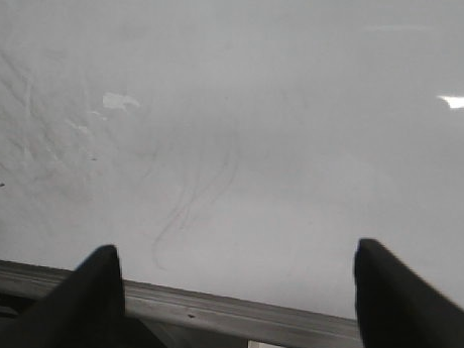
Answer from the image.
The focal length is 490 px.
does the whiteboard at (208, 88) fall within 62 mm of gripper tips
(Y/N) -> N
